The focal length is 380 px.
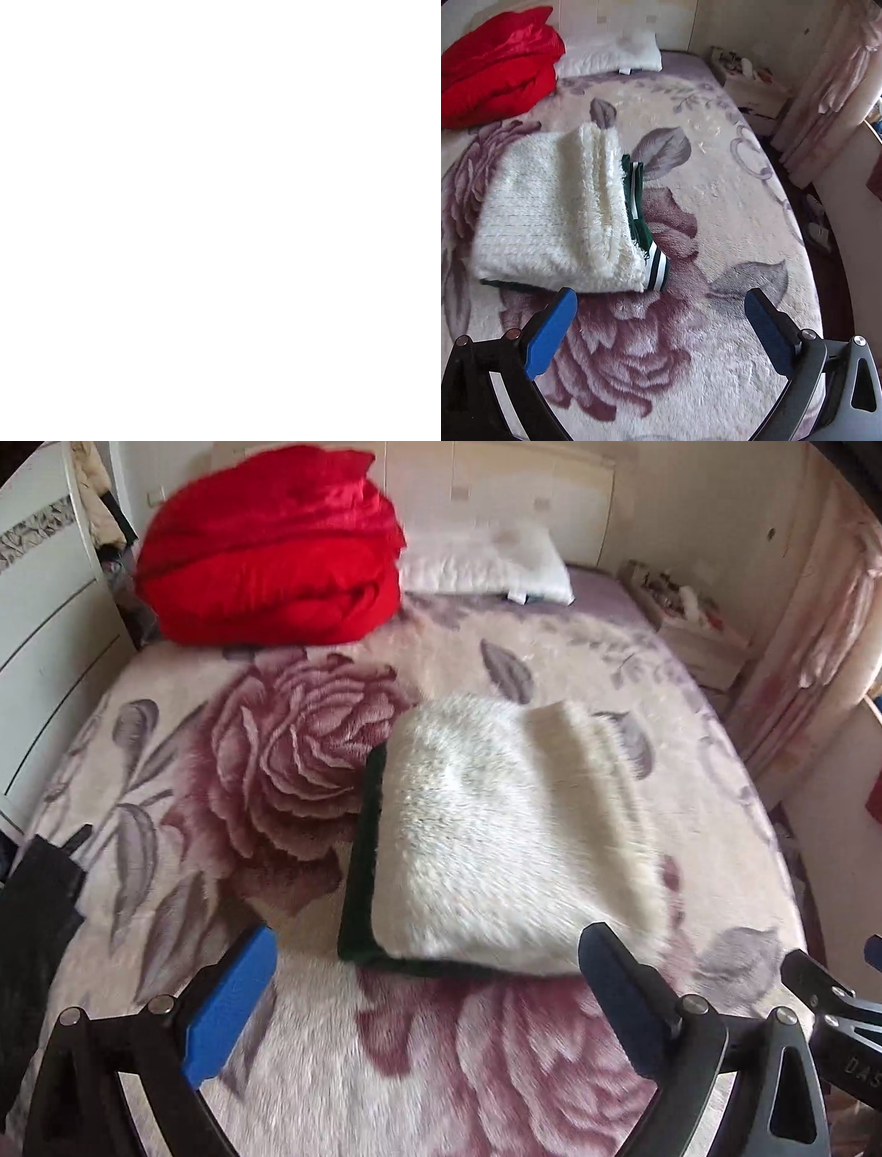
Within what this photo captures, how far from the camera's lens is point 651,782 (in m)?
0.63

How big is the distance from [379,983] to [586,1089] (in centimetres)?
30.2

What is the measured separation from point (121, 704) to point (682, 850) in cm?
129.1

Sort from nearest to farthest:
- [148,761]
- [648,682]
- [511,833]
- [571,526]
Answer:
1. [511,833]
2. [148,761]
3. [648,682]
4. [571,526]

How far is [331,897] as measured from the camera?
47.0cm

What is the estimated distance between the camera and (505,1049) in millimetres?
371

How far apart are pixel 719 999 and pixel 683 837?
0.29 m

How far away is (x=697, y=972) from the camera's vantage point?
42.5 centimetres

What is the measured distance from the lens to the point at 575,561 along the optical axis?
1.26 meters

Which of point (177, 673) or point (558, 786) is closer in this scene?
point (558, 786)

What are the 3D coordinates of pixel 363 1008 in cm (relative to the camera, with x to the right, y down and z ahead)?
(-8.9, 24.7, 38.8)

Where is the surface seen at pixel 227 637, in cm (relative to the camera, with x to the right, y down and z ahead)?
(-49.7, -38.9, 72.5)

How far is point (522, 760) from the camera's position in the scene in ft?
1.37

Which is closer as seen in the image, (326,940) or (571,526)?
(326,940)

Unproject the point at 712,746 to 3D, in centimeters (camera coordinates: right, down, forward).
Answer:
(64.6, -13.1, 71.5)

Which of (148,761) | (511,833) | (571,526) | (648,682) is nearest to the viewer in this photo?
(511,833)

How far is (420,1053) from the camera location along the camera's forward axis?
362 mm

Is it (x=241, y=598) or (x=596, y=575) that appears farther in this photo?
(x=596, y=575)

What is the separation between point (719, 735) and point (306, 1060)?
1057mm

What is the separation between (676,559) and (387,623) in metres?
1.44

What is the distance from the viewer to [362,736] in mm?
644

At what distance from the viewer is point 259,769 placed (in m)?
0.59

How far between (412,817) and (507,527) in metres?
1.26
